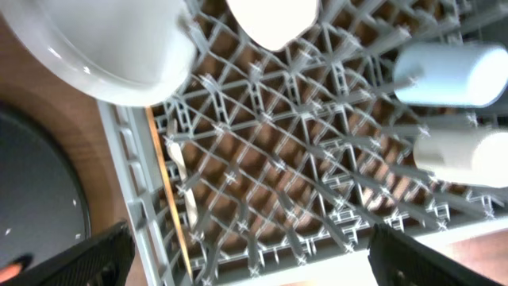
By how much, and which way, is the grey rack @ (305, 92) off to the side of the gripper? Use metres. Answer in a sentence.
Taken left-right from the claw, the grey rack is located 0.071 m right.

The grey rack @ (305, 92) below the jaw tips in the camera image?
No.

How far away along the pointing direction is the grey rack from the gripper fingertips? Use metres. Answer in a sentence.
The approach-axis offset between the TCP and the grey rack is 0.274 m.

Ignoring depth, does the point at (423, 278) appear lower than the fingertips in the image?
Yes.

